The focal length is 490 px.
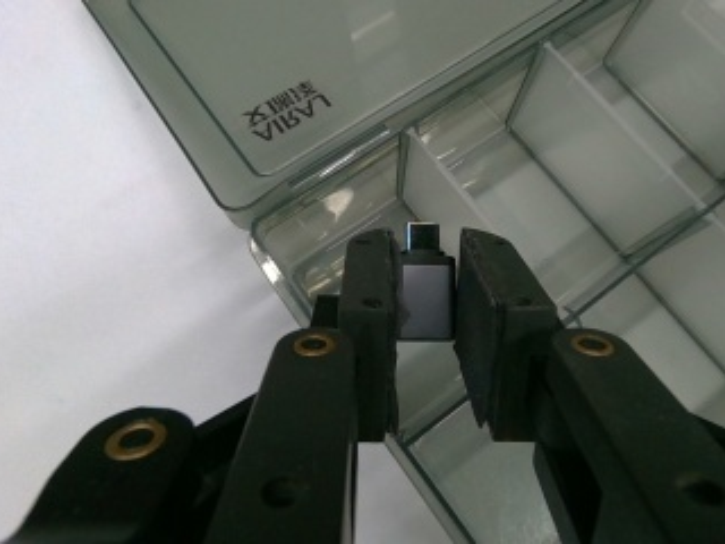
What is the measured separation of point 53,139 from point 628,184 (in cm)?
19.1

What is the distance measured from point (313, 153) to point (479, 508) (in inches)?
4.56

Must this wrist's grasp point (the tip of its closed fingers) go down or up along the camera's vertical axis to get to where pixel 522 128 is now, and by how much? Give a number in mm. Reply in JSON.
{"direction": "up", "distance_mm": 56}

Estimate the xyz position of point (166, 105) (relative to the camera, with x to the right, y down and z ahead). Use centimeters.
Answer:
(-6.5, -5.6, 16.8)

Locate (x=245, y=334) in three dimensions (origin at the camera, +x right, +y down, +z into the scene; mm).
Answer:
(-36, 20, 156)

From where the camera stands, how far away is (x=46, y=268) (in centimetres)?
16.4

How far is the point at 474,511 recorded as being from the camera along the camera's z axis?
138mm

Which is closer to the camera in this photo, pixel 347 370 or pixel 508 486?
pixel 347 370

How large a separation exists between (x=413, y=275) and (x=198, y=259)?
9.3 cm

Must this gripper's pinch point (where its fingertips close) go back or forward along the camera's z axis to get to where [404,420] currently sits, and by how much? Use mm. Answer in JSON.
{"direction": "forward", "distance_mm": 35}

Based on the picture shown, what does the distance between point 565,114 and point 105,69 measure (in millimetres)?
164

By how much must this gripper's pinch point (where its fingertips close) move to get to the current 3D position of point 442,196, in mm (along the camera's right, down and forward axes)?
(4, -27, 21)

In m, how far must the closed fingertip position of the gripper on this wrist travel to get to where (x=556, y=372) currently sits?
0.046

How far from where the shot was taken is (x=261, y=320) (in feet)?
0.516

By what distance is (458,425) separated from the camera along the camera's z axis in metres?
0.145

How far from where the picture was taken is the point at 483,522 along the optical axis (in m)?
0.137

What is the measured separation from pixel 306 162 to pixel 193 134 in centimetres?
3.8

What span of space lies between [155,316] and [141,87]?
3.30 inches

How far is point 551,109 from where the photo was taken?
147 millimetres

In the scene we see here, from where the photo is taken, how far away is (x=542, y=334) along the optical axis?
0.074m

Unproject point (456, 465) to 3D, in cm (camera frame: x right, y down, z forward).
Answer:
(2.8, 5.7, 14.2)

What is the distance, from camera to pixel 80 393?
0.152m

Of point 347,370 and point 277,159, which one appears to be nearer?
point 347,370

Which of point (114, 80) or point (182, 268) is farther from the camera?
point (114, 80)

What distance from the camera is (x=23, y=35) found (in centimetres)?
19.1

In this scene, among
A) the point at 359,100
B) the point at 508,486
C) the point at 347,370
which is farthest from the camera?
the point at 359,100

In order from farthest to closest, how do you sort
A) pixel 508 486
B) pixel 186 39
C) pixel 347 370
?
pixel 186 39
pixel 508 486
pixel 347 370
